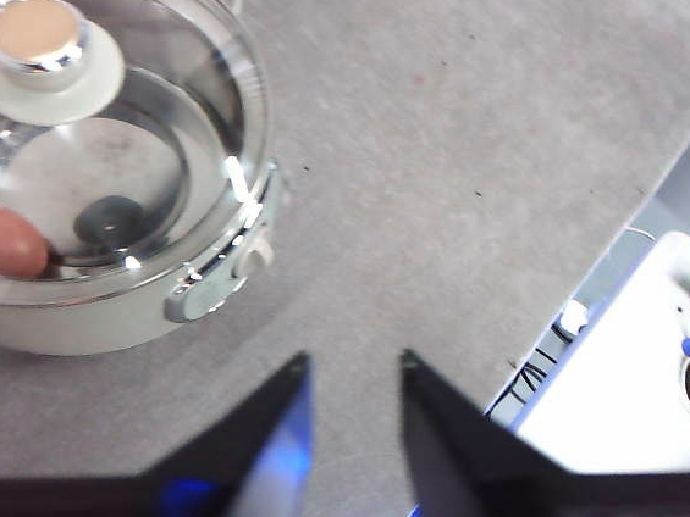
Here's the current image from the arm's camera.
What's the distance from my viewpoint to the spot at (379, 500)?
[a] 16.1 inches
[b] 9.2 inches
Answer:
[a] 16.1 inches
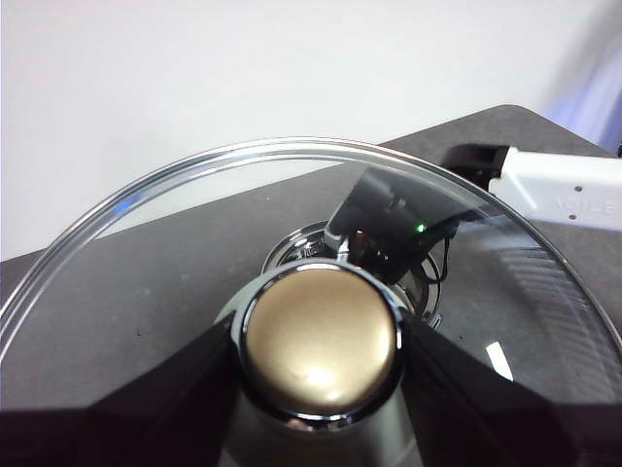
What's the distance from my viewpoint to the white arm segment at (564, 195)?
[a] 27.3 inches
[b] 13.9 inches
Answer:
[b] 13.9 inches
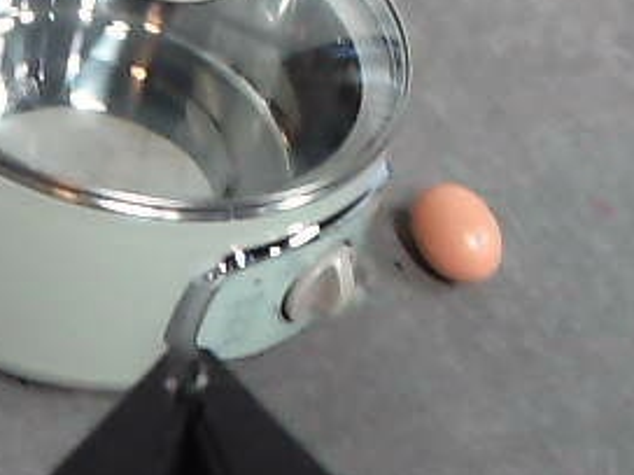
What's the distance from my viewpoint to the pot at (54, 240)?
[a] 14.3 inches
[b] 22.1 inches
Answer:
[a] 14.3 inches
